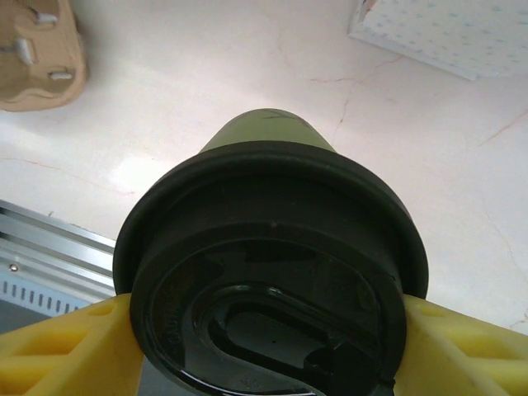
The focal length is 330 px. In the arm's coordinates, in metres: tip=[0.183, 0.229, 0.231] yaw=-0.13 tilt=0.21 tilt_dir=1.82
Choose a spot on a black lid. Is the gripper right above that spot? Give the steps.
Black lid: at (268, 259)
Where the gripper would land: (267, 313)
Offset right in the image ~ 0.002 m
Offset up in the image ~ 0.026 m
Image right, in the arm's axes = (cos(yaw), sin(yaw)) = (cos(-0.13), sin(-0.13)) = (0.992, -0.130)
Image up, in the arm's axes = (-sin(yaw), cos(yaw)) = (0.130, 0.992)
Move = offset right * image right + offset up * image up = 0.002 * (0.992, -0.130) + 0.026 * (0.130, 0.992) = (0.005, 0.026) m
Goal = tip + move = (0.183, 0.229) + (0.005, 0.026) = (0.188, 0.255) m
Distance to move = sqrt(0.005**2 + 0.026**2) = 0.026 m
Lined up (within 0.02 m)? 0.026 >= 0.02, so no
